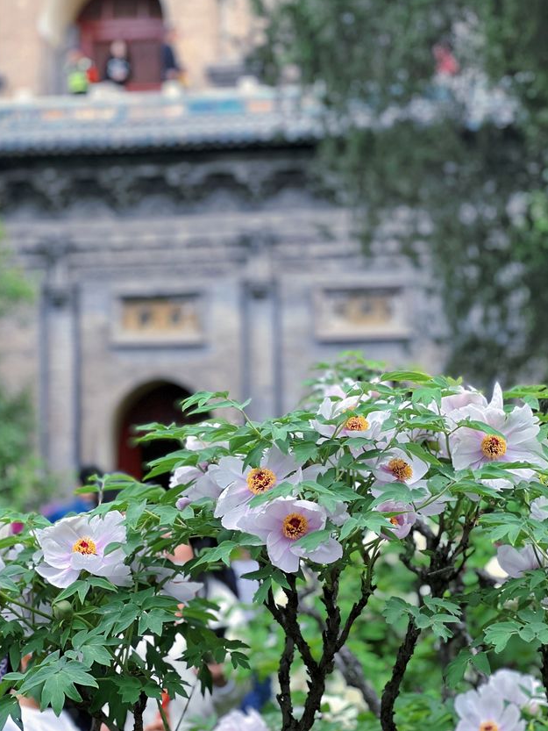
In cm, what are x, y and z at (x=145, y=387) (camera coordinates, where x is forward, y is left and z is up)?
(1551, 173, -29)

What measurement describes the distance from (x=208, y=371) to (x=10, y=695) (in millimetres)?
13428

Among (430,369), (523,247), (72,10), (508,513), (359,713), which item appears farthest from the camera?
(72,10)

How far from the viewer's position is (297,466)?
5.72 feet

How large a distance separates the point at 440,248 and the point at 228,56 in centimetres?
793

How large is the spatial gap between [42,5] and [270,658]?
48.5ft

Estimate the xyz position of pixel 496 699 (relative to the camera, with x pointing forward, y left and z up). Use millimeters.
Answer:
(2355, -454, -682)

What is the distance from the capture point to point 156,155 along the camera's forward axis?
15063 mm

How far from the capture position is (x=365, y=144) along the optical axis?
9.14 m

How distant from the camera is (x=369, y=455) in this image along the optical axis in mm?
1729

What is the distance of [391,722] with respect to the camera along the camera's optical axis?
196 cm

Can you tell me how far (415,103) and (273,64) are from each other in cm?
122

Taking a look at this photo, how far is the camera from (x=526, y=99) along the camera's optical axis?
7.54 m

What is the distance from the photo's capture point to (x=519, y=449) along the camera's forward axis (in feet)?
5.85

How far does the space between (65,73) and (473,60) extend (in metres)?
9.99

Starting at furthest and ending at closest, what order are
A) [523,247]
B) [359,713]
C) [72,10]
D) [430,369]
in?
[72,10] → [430,369] → [523,247] → [359,713]

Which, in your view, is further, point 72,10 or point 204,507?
point 72,10

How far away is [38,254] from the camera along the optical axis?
50.4 feet

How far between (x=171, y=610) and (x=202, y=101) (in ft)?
44.6

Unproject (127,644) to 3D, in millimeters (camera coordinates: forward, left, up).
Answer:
(1776, 225, -429)

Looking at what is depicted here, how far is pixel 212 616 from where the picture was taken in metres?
2.09

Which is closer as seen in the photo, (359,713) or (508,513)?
(508,513)

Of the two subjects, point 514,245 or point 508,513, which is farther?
point 514,245
